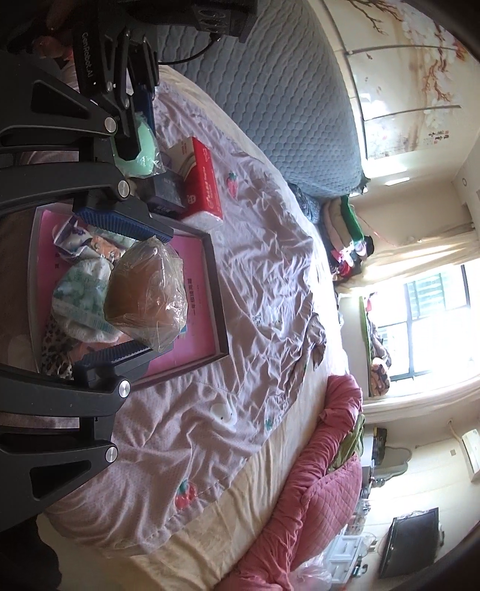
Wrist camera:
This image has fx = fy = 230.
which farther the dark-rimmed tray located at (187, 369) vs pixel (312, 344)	Pixel (312, 344).
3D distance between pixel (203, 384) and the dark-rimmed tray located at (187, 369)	0.063 m.
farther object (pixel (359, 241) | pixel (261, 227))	Pixel (359, 241).
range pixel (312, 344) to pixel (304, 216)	0.939 m.
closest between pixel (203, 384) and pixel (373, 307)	Pixel (203, 384).
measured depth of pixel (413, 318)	2.628 m.
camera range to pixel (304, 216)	1.409 m.
